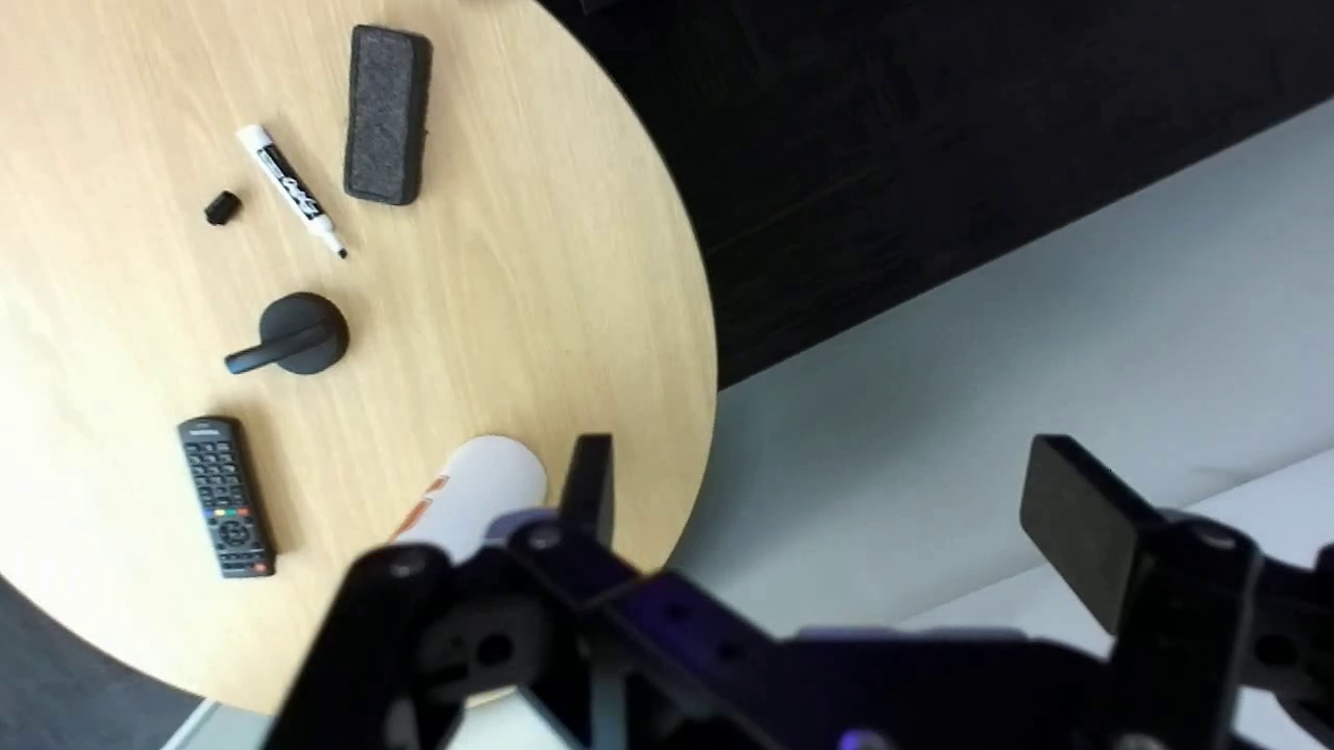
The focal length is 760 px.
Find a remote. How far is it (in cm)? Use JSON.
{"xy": [211, 433], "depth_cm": 65.9}
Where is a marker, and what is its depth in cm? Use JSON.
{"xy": [252, 133], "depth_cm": 58.6}
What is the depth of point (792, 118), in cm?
128.4
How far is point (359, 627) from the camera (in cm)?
9.5
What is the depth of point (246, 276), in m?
0.640
